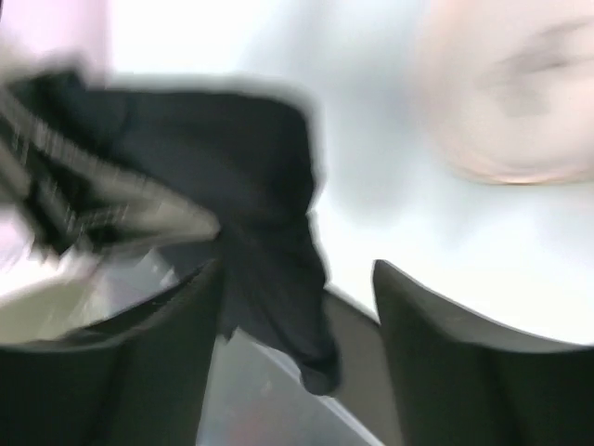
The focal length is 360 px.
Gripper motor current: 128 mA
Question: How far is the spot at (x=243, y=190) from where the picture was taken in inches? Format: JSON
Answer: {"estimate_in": 7.0}

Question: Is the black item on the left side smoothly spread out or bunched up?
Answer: It looks bunched up and uneven.

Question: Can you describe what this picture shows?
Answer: A blurry close-up shows a crumpled-looking black item on the left, a pale rounded object at the upper right on a whitish surface, and dark gripper fingers along the bottom.

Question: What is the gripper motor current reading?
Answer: 128 mA

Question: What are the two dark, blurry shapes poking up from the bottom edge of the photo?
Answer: They look like the two fingers of the gripper.

